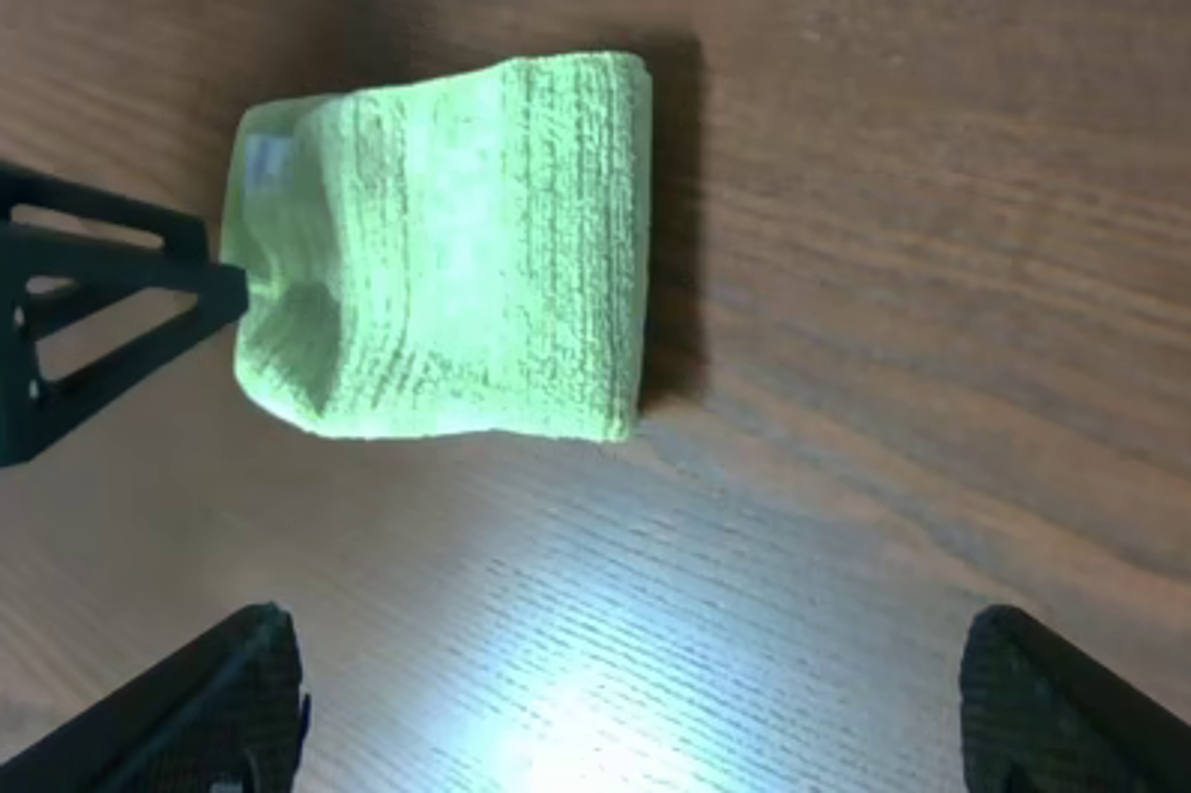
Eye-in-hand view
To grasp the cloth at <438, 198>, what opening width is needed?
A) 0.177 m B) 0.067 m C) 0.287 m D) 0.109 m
D
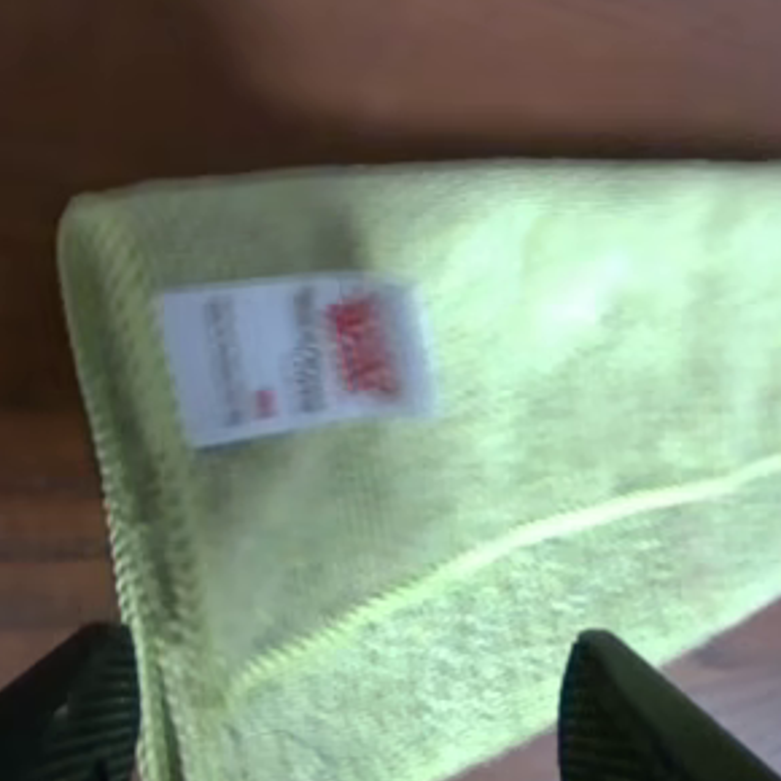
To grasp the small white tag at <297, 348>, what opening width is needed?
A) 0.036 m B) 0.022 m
B
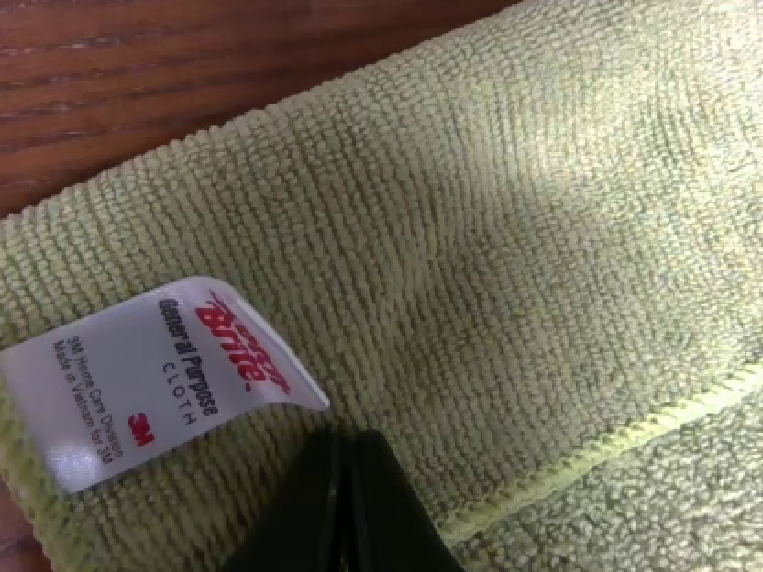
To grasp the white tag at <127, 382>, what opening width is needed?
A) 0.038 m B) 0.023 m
B
